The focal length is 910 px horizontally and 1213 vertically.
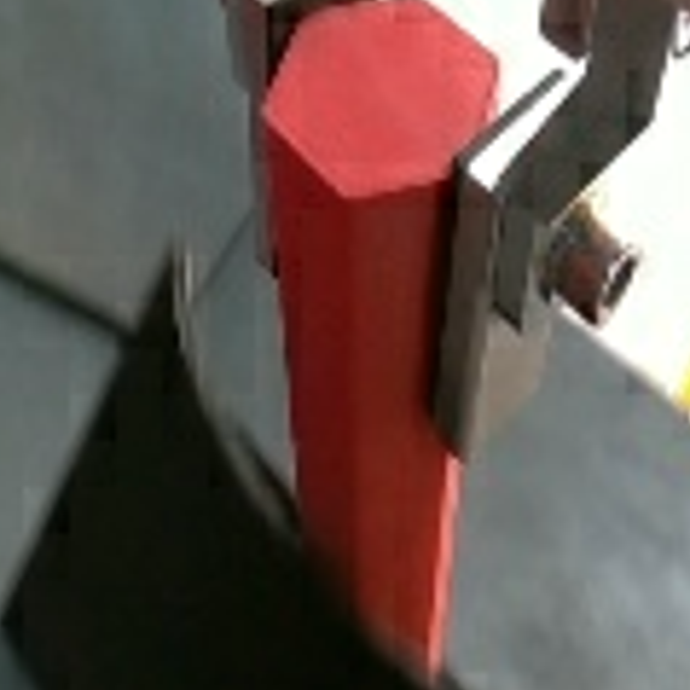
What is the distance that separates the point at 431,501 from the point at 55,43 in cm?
36.5

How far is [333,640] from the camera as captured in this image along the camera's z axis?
156mm

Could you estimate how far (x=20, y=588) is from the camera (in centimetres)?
19.9

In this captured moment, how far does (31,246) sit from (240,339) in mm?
125

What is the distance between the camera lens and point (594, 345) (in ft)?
1.692

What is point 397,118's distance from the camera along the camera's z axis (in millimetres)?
123

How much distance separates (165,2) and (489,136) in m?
0.454

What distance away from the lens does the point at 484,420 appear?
0.129m

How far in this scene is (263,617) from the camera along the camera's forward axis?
165 mm

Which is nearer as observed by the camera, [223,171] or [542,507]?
[542,507]

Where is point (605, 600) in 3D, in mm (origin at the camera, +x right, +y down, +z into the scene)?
(119, 87, 407)

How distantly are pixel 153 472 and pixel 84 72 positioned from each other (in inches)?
12.68

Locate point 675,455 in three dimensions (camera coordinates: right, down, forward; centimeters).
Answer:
(17.0, 4.3, 46.7)

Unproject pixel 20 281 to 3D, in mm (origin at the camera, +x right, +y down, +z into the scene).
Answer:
(-150, -22, 423)

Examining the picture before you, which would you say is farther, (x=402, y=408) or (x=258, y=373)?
(x=258, y=373)

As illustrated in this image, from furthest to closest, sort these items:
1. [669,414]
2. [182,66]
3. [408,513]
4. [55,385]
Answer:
[182,66]
[669,414]
[55,385]
[408,513]

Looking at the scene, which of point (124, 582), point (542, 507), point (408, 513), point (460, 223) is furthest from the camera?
point (542, 507)

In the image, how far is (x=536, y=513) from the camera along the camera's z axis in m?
0.438

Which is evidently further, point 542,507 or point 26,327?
point 542,507

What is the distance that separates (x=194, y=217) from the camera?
0.532 metres

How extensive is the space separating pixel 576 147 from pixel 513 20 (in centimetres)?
61.5

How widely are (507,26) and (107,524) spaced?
569 millimetres

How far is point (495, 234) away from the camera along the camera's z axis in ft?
0.362
